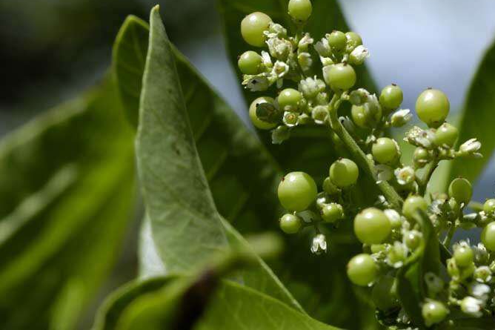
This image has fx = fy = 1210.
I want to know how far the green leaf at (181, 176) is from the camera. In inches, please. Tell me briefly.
Close to 8.4 inches.
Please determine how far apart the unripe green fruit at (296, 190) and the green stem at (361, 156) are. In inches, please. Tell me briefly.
Looks like 0.5 inches.
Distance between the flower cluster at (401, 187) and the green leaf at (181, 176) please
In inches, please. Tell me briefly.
That's roughly 1.5 inches.
